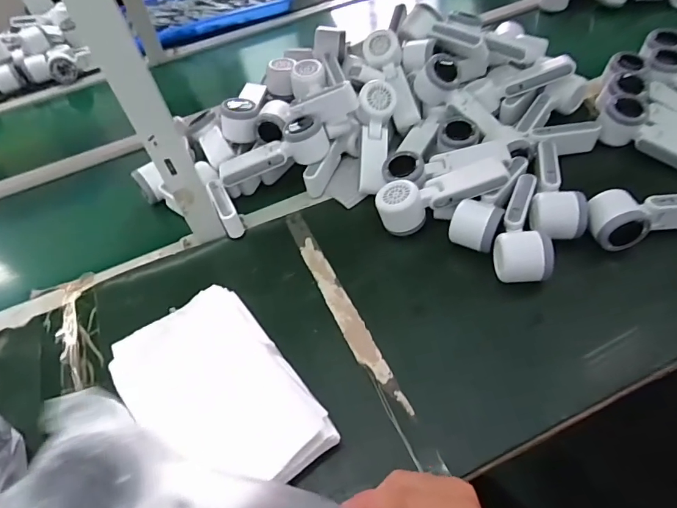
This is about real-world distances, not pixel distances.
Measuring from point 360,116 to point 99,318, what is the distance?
456 mm

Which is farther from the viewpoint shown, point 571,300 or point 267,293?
point 571,300

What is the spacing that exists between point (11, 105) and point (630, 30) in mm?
1415

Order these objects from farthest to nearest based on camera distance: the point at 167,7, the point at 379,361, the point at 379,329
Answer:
the point at 167,7, the point at 379,329, the point at 379,361

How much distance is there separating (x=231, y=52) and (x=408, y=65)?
0.631m

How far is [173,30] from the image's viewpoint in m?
1.079

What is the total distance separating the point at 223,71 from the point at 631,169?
38.50 inches

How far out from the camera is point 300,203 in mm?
661

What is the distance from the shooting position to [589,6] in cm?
96.4

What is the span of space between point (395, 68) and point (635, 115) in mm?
351

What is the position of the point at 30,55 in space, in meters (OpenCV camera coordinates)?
(-0.724, -0.466, 1.040)

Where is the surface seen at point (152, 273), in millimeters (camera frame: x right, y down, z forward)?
(-244, 25, 580)

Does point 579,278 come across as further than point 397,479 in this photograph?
Yes

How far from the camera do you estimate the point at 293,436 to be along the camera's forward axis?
0.400m

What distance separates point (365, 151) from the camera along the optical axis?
639mm

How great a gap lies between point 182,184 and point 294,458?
34.5 centimetres

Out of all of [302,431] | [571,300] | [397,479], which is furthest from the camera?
[571,300]

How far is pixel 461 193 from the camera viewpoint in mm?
554

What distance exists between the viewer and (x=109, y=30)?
1027 millimetres

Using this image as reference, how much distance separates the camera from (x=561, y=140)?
0.616m

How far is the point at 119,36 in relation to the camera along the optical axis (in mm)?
1031

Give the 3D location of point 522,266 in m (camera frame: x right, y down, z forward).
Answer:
(0.208, 0.014, 0.498)

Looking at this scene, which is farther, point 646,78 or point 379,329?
point 646,78
